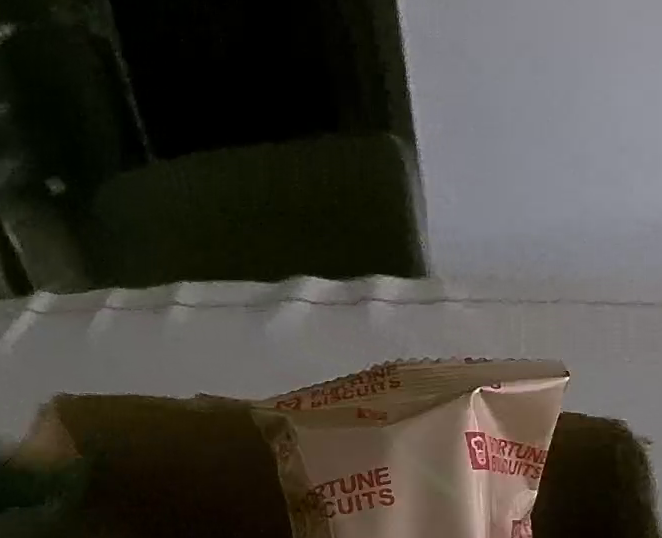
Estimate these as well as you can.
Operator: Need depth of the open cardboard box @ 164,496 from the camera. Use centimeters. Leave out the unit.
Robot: 25
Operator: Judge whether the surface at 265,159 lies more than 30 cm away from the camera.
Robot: Yes
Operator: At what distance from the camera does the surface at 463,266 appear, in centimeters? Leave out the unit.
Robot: 141
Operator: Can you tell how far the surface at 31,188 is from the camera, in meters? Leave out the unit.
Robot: 1.77
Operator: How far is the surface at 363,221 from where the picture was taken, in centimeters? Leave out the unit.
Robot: 58
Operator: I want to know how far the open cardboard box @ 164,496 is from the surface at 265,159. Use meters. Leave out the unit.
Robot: 0.40
